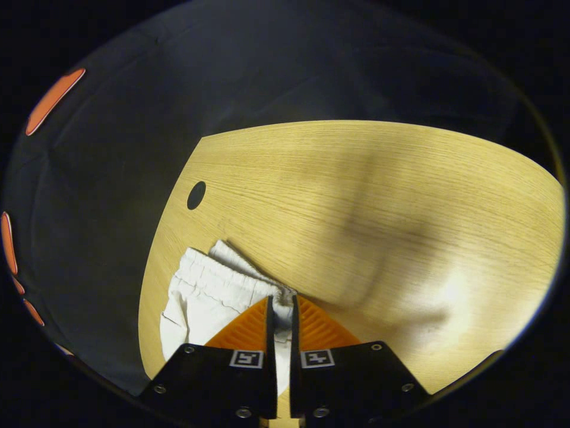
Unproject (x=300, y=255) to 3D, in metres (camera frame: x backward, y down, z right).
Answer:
(-0.171, 0.043, 0.015)

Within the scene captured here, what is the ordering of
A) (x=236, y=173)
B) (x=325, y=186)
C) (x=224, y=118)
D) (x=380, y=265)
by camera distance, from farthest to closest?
(x=224, y=118)
(x=236, y=173)
(x=325, y=186)
(x=380, y=265)

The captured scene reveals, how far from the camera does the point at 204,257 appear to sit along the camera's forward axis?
0.644 feet

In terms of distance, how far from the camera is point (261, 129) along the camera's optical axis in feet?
1.00

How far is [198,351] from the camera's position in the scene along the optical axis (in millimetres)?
57

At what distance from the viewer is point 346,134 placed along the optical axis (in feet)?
0.66

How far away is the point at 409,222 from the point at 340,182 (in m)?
0.08

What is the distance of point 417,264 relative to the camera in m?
0.11

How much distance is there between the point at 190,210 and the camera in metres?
0.33

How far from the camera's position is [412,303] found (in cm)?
10.1

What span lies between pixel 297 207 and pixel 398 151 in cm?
12.5

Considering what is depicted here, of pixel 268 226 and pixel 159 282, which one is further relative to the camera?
pixel 159 282

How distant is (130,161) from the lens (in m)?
0.32

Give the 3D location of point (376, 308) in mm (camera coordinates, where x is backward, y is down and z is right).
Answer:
(-116, 81, 71)

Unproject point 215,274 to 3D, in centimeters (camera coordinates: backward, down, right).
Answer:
(-18.4, 7.4, -7.4)

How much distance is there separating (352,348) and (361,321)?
0.224ft

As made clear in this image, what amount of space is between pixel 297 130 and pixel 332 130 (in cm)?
5.9

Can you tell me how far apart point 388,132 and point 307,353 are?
22.8 centimetres

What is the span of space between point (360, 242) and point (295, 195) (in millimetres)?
91

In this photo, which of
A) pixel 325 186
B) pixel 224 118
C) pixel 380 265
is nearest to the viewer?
pixel 380 265

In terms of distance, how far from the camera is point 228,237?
0.24 meters

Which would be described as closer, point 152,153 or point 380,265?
point 380,265

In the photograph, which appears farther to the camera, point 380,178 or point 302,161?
point 302,161
